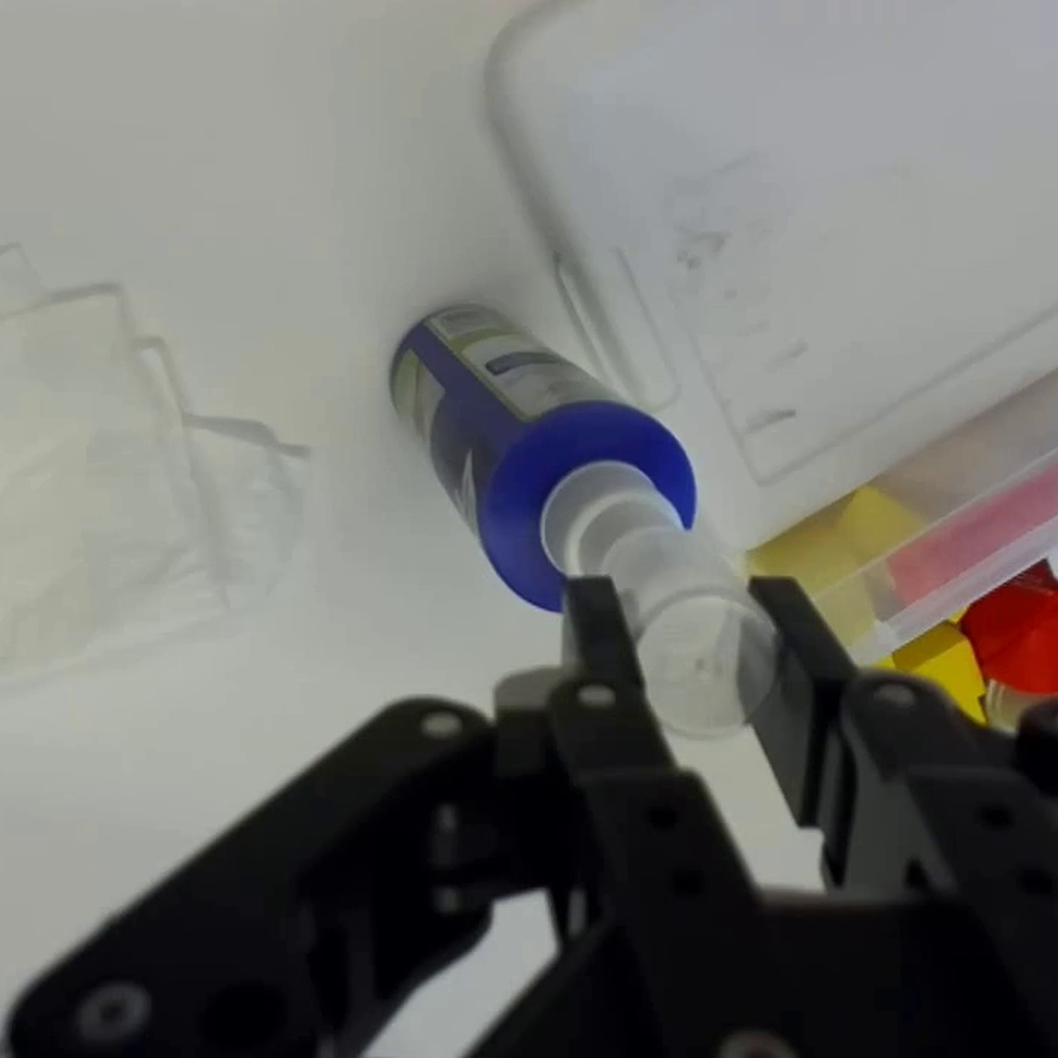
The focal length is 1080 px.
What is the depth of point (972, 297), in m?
0.398
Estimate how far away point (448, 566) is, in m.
0.395
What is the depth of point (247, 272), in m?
0.343
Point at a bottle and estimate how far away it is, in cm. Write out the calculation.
Location: (563, 468)
Edge pixels: (518, 595), (664, 428)
Size in the image = √((664 − 518)² + (595 − 428)²) = 222 px
Actual size ≈ 5.0 cm
Distance = focal length × actual size / size in the image = 1080 × 5.0 / 222 = 24.3 cm
